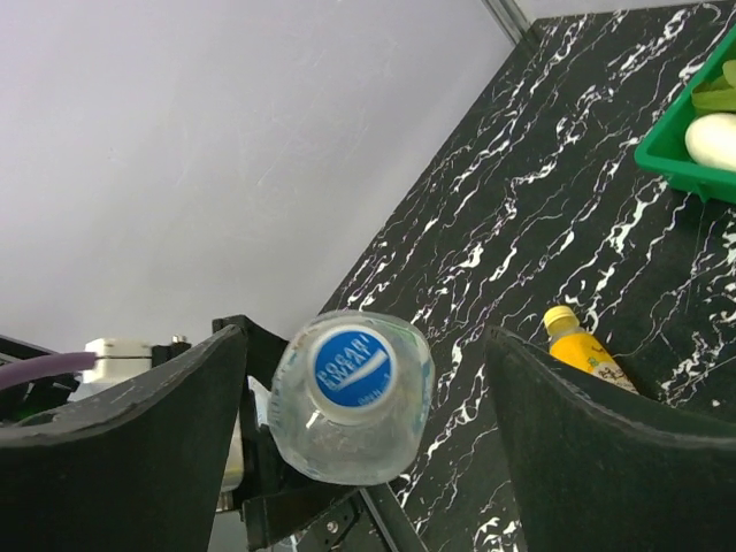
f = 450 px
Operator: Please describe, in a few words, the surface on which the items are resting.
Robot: Black marble-patterned surface with white veins
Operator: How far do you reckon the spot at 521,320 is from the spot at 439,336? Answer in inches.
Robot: 4.6 inches
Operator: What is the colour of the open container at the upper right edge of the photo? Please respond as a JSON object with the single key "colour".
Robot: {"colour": "green"}
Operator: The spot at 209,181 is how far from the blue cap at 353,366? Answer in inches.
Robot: 25.6 inches
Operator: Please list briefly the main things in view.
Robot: Two bottles, a tray holding items, dark gripper fingers
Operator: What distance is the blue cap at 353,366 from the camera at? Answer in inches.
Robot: 5.5 inches
